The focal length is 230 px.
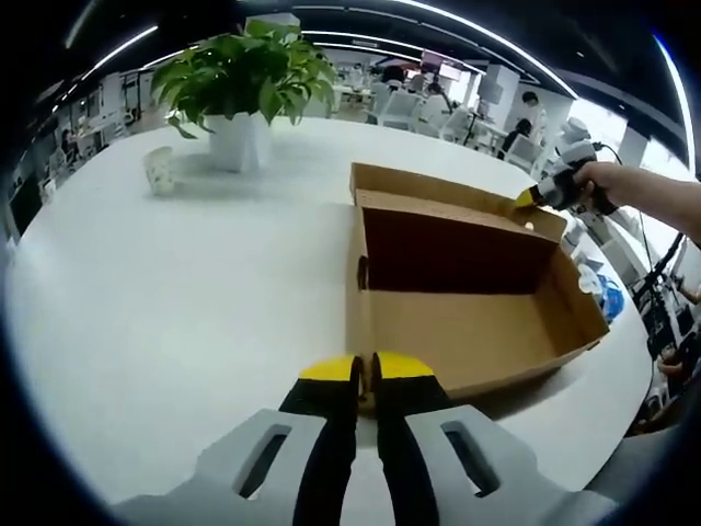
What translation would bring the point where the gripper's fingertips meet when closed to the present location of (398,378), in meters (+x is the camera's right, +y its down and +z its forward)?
(0.018, 0.000, -0.040)

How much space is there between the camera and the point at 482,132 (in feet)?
11.295

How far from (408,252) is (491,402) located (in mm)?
181

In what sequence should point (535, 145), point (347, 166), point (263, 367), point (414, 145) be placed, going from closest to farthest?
point (263, 367), point (347, 166), point (414, 145), point (535, 145)

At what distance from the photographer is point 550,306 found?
0.802 ft

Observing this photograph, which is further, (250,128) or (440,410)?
(250,128)

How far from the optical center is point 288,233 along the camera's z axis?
0.296 m

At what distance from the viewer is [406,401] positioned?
0.069m

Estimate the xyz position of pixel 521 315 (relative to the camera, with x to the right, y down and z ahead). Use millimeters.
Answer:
(217, 80, 250)

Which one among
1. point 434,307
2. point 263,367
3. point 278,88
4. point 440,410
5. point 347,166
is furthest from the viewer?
point 347,166

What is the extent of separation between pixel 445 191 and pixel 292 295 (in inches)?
11.02

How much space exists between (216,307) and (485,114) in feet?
13.686

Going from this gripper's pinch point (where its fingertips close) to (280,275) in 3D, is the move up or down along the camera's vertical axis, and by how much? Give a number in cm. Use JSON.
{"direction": "up", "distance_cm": 2.8}

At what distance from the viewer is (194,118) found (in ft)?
0.923

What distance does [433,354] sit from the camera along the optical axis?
20.0 cm

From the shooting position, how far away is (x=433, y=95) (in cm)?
215.5

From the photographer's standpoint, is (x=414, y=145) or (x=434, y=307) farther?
(x=414, y=145)

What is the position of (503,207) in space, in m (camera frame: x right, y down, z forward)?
(0.259, -0.086, 0.358)

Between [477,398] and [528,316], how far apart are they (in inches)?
6.10

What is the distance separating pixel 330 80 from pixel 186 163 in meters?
0.395

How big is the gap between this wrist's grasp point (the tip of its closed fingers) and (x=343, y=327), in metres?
0.092

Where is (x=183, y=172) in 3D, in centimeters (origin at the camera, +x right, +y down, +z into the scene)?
(-40.0, -18.7, 38.8)

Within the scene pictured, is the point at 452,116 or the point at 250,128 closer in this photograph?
the point at 250,128

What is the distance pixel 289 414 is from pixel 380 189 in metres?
0.325

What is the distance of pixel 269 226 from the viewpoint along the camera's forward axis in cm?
30.1

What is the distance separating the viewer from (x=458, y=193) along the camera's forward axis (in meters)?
0.352

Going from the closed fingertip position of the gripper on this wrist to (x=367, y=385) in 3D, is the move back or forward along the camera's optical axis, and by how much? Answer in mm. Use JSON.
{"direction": "back", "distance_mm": 23}
